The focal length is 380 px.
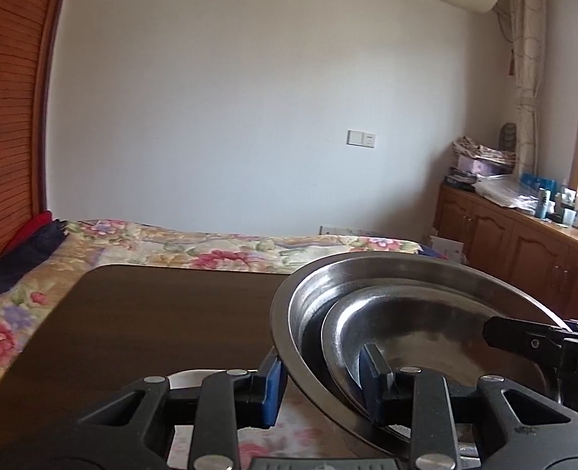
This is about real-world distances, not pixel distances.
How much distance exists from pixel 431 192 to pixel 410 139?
372 mm

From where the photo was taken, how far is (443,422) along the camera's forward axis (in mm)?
68

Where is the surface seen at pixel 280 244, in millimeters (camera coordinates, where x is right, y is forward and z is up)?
(-33, 1466, -38)

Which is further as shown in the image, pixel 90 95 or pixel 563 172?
pixel 90 95

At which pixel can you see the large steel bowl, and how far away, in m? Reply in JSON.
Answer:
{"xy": [403, 281], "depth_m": 0.228}

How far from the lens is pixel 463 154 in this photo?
2.074 meters

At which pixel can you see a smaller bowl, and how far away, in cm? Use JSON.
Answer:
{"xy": [429, 336], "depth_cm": 21.1}

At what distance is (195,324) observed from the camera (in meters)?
0.383

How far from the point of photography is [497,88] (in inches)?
83.28

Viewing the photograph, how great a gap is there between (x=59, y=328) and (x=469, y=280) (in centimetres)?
38.4

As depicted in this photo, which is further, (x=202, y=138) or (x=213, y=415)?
(x=202, y=138)

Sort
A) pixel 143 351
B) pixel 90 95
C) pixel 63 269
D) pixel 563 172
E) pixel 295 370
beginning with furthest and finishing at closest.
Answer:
pixel 90 95 > pixel 563 172 > pixel 63 269 > pixel 143 351 > pixel 295 370

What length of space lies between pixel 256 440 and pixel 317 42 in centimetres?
212.9

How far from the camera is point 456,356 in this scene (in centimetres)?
20.1

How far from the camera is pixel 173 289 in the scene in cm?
45.5

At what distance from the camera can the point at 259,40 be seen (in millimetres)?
1915

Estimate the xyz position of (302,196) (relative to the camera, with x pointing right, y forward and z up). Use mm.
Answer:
(75, 2208, 225)

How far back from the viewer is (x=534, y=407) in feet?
0.236

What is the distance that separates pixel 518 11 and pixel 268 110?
166.1 centimetres
